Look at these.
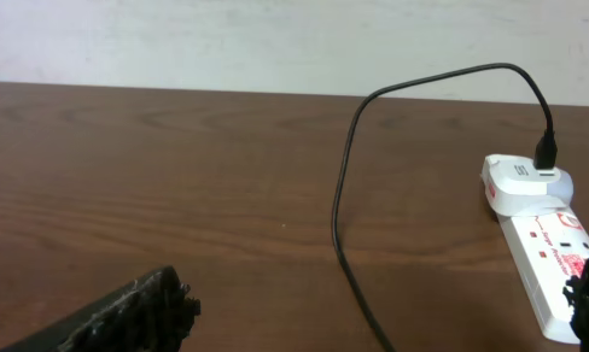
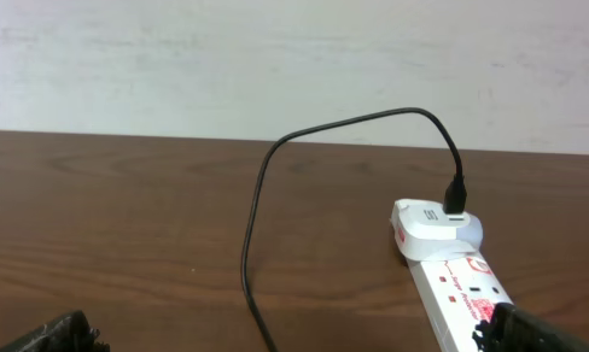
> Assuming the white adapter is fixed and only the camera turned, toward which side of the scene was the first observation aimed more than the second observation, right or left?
left
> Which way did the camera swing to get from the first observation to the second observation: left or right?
right
